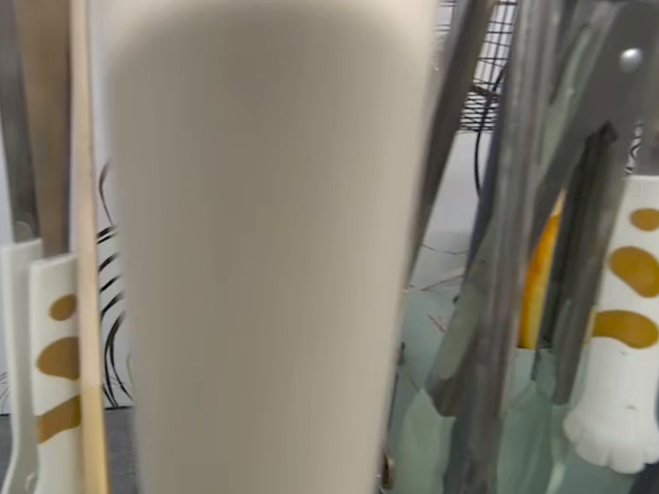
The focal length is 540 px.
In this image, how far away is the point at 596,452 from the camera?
20.5cm

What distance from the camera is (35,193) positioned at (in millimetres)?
160

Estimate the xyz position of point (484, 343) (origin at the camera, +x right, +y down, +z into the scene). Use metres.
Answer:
(0.048, 0.030, 0.182)

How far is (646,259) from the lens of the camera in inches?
7.46

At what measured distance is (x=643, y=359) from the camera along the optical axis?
0.638 feet

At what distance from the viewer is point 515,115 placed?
162 mm

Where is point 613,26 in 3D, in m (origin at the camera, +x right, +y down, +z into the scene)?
(0.074, -0.055, 0.162)

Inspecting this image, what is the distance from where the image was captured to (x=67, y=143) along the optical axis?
154 mm

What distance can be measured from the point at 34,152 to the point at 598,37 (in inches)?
6.36

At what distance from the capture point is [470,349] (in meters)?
0.190

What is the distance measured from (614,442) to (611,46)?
0.123 meters

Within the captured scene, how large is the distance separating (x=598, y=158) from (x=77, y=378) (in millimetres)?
184

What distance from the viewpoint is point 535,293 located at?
0.227m

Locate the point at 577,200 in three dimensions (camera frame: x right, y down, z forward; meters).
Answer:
(0.080, -0.014, 0.195)

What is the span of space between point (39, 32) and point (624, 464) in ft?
0.756

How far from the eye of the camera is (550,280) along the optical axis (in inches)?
8.47

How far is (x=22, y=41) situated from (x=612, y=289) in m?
0.198
